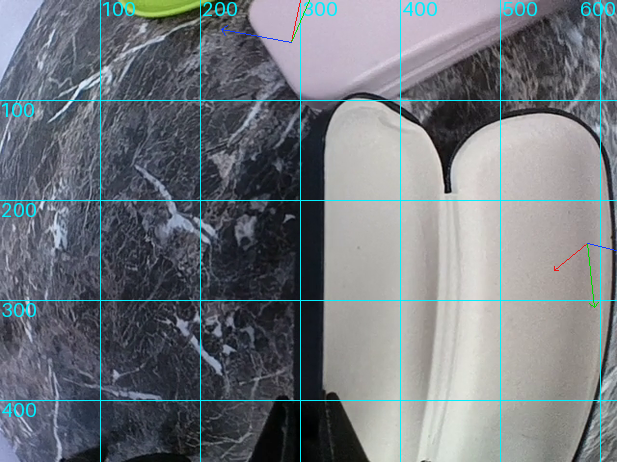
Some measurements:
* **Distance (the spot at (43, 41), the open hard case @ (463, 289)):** 388 millimeters
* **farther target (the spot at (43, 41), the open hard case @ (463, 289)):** the spot at (43, 41)
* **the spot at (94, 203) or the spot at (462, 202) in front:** the spot at (462, 202)
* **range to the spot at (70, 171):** 197 millimeters
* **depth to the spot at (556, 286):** 93 millimeters
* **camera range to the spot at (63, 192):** 200 millimeters
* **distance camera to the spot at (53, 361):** 213 millimeters
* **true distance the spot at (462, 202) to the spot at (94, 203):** 209 millimeters
